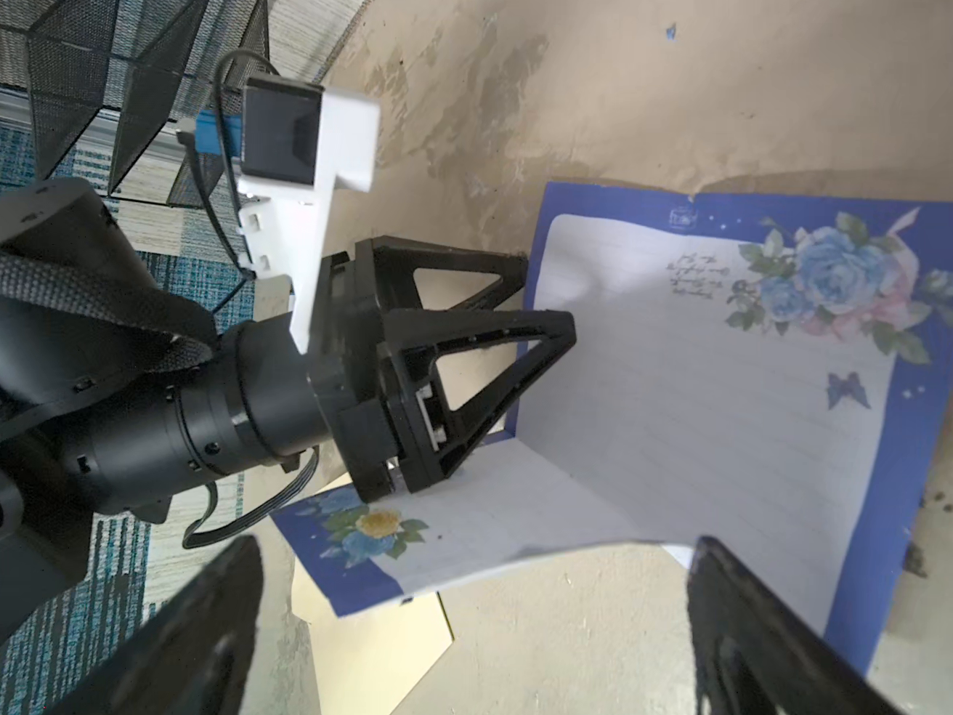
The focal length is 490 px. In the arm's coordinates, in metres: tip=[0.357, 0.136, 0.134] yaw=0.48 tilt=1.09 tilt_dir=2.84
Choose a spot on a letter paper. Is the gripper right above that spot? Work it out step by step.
Letter paper: at (715, 397)
Spot straight below the gripper: (765, 497)
Gap right in the image ≈ -0.013 m
Gap up in the image ≈ 0.031 m
Image right, in the arm's axes = (cos(yaw), sin(yaw)) = (cos(0.48), sin(0.48)) = (0.887, 0.462)
Image up, in the arm's axes = (-sin(yaw), cos(yaw)) = (-0.462, 0.887)
Move = gap right × image right + gap up × image up = -0.013 × (0.887, 0.462) + 0.031 × (-0.462, 0.887) = (-0.026, 0.021) m
New position = tip + move = (0.357, 0.136) + (-0.026, 0.021) = (0.331, 0.157) m
Length of the move = √((-0.026)² + 0.021²) = 0.033 m
Lined up (within 0.02 m)? 0.033 ≥ 0.02, so no
